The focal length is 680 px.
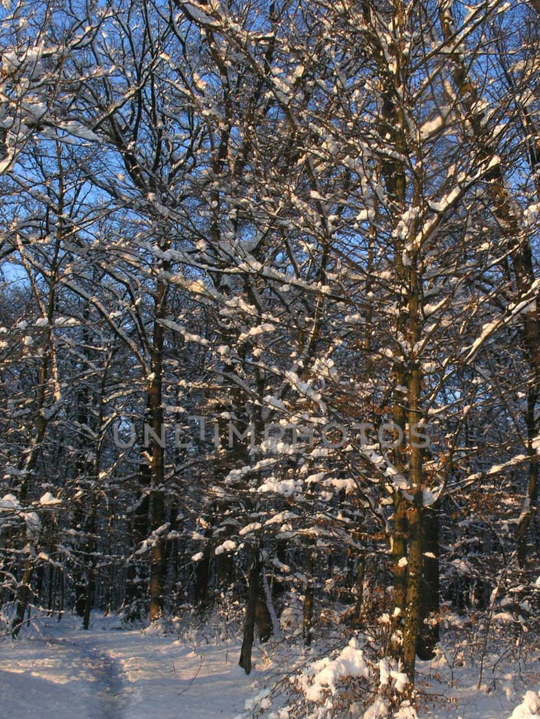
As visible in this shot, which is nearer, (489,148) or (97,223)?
(489,148)

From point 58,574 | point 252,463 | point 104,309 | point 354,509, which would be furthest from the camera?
point 58,574

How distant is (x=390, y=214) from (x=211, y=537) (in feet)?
19.6

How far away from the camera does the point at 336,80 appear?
768 centimetres

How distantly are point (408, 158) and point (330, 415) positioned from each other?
273 cm

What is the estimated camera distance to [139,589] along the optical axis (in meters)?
19.6

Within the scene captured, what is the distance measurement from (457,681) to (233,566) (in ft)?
32.6

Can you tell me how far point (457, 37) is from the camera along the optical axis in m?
7.25

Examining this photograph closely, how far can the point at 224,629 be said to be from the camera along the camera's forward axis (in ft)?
46.0

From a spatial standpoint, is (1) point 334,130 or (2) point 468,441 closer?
(1) point 334,130

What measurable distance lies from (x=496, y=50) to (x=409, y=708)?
23.3ft

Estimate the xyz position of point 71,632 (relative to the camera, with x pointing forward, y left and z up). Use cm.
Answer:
(1777, 540, -740)

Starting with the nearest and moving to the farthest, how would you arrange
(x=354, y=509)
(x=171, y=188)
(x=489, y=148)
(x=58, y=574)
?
1. (x=489, y=148)
2. (x=354, y=509)
3. (x=171, y=188)
4. (x=58, y=574)

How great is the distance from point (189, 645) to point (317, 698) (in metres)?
7.69

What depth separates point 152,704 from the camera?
7.96 meters

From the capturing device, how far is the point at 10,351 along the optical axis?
10293 millimetres

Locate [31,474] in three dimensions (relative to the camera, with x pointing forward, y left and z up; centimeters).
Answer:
(1213, 431, -210)

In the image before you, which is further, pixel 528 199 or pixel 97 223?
pixel 97 223

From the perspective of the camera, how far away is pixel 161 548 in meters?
18.1

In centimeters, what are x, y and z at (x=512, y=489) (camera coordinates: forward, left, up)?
(1034, -374, -201)

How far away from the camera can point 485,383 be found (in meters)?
6.85

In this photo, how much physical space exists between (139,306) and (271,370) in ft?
38.8

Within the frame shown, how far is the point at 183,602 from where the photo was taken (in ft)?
63.2
